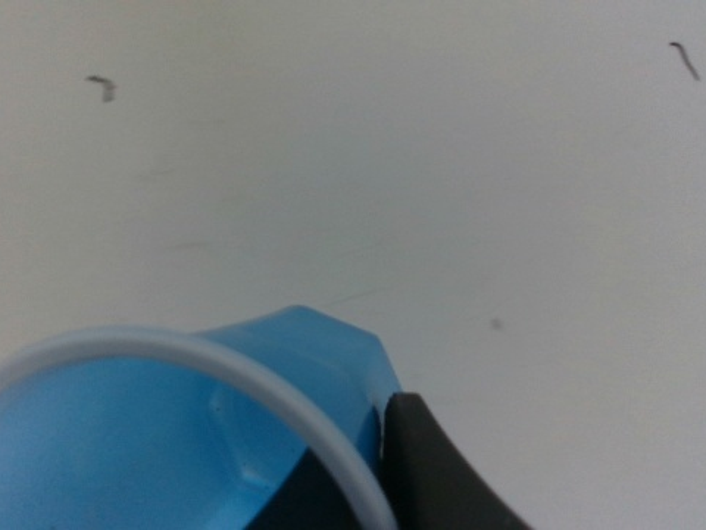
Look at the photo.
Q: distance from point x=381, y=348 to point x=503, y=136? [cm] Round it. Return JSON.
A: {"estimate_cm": 9}
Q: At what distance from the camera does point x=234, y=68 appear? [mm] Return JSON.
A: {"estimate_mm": 267}
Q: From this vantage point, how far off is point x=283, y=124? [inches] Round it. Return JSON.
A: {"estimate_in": 10}
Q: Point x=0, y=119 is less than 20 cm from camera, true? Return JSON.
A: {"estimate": false}
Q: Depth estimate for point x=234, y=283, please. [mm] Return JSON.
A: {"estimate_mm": 266}
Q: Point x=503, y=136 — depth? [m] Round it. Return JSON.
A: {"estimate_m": 0.25}
